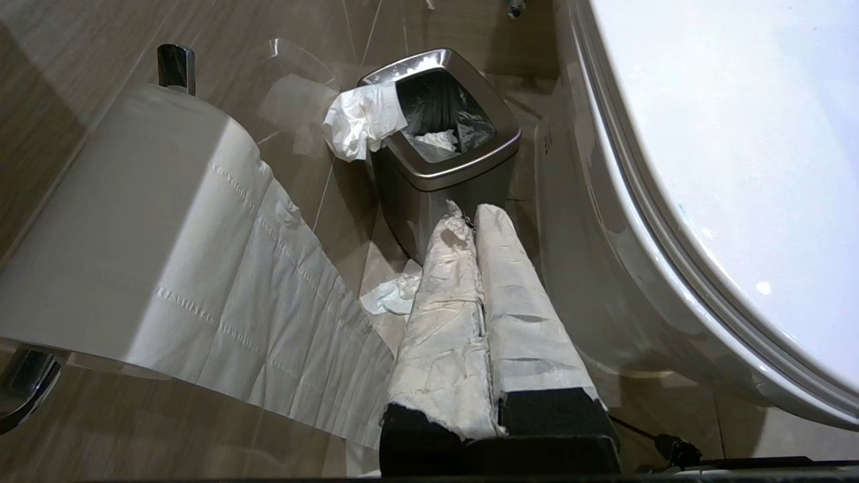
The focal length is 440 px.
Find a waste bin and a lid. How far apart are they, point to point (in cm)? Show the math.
Waste bin: at (427, 175), depth ≈ 56.8 cm
Lid: at (735, 69), depth ≈ 40.4 cm
Offset across the image ≈ 29.9 cm
Depth offset = 56.8 − 40.4 = 16.4 cm
Total distance = √(offset across the image² + depth offset²) = √(29.9² + 16.4²) = 34.1 cm
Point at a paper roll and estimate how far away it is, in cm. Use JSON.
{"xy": [168, 277], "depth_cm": 14.7}
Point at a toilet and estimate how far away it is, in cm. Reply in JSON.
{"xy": [696, 168], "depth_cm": 35.7}
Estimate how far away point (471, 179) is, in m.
0.601
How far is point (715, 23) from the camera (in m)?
0.434
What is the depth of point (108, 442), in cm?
24.7
